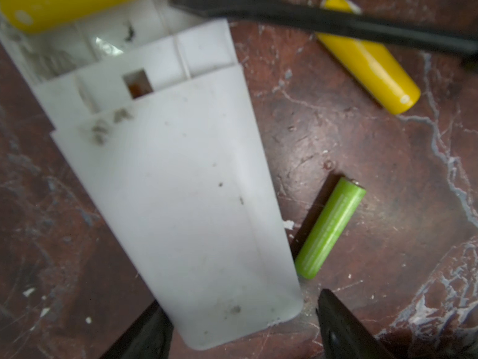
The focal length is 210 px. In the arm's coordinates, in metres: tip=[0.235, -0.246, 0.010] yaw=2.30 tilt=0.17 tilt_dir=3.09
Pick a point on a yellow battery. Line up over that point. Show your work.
Yellow battery: pixel (364, 57)
Going straight down, the gripper lands at: (244, 303)
Offset right in the picture ≈ 0.037 m
Offset up in the picture ≈ 0.093 m
Picture right, in the arm's axes = (cos(yaw), sin(yaw)) = (cos(2.30), sin(2.30)) = (-0.666, 0.746)
Picture up, in the arm's axes = (-sin(yaw), cos(yaw)) = (-0.746, -0.666)
Move = offset right · picture right + offset up · picture up = 0.037 · (-0.666, 0.746) + 0.093 · (-0.746, -0.666) = (-0.094, -0.034) m
Target = tip + move = (0.235, -0.246) + (-0.094, -0.034) = (0.141, -0.280) m
Length of the move = √((-0.094)² + (-0.034)²) = 0.100 m
Lined up before the move (within 0.02 m)? 0.100 ≥ 0.02, so no
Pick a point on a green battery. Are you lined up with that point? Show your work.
Green battery: pixel (348, 194)
Going straight down, the gripper lands at: (244, 303)
Offset right in the picture ≈ 0.039 m
Offset up in the picture ≈ 0.050 m
Picture right, in the arm's axes = (cos(yaw), sin(yaw)) = (cos(2.30), sin(2.30)) = (-0.666, 0.746)
Picture up, in the arm's axes = (-sin(yaw), cos(yaw)) = (-0.746, -0.666)
Move = offset right · picture right + offset up · picture up = 0.039 · (-0.666, 0.746) + 0.050 · (-0.746, -0.666) = (-0.063, -0.004) m
Target = tip + move = (0.235, -0.246) + (-0.063, -0.004) = (0.172, -0.250) m
Length of the move = √((-0.063)² + (-0.004)²) = 0.063 m
Lined up (within 0.02 m)? 0.063 ≥ 0.02, so no
